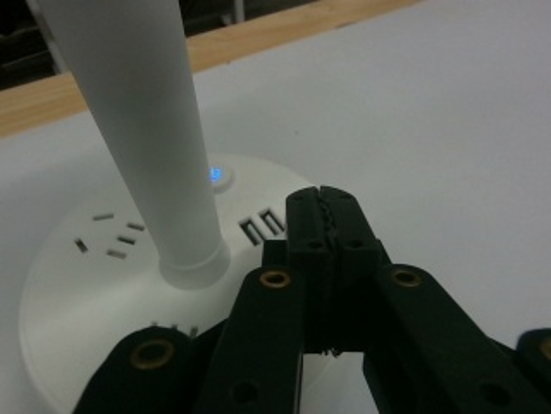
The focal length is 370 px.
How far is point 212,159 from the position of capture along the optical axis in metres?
0.163

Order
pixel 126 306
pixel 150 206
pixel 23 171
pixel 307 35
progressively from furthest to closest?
pixel 307 35
pixel 23 171
pixel 126 306
pixel 150 206

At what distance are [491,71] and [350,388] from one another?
0.255 meters

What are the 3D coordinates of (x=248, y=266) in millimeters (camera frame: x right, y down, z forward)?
(-9, 20, 127)

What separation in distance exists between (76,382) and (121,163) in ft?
0.211

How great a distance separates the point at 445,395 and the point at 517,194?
18.0 cm

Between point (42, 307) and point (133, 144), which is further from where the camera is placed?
point (42, 307)

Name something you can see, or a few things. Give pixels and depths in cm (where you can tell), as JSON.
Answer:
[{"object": "stem", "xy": [142, 138], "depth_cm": 8.0}, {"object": "blue light", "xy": [216, 173]}]

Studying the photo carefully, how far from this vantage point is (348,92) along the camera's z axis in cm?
25.1

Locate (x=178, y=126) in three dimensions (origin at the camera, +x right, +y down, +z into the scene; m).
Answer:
(-0.021, -0.018, 0.082)

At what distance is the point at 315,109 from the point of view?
0.780 ft

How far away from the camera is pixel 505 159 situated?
0.207 metres

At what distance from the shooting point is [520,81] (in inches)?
10.34

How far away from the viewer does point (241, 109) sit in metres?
0.237

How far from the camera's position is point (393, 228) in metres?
0.175

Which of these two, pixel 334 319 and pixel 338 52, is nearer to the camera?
pixel 334 319

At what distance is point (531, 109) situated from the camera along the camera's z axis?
24.0 cm

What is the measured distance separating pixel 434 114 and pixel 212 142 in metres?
0.140
